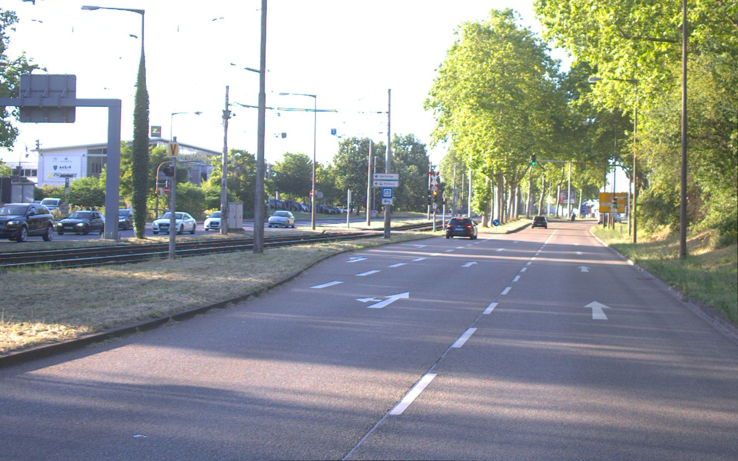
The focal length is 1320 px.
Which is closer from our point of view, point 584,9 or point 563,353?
point 563,353

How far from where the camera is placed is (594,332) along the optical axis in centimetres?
1897

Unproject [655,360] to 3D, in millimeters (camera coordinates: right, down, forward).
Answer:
(3399, 1573, 15477)

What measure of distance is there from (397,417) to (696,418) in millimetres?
2503

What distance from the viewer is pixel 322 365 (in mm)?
13587

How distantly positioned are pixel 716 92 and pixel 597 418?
39.8 metres

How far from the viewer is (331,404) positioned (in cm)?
1075

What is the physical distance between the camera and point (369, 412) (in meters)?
10.3

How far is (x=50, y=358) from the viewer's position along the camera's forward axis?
514 inches

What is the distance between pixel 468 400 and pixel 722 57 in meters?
40.0

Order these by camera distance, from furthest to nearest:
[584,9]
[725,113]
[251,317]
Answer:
1. [584,9]
2. [725,113]
3. [251,317]

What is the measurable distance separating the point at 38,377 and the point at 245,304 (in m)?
9.94

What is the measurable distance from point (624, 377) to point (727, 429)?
129 inches

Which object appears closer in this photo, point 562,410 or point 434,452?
point 434,452

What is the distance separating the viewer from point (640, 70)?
69.9m

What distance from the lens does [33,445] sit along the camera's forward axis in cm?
835

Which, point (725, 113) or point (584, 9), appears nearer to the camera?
point (725, 113)

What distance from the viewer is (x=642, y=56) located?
6403cm

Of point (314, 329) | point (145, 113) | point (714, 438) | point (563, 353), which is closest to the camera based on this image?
point (714, 438)

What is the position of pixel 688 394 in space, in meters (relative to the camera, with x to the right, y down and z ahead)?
(3.04, 1.57, 12.40)

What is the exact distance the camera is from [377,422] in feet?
32.6

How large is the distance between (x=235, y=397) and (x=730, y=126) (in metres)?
39.9

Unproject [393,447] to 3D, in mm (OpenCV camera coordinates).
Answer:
(179, 1486, 8891)
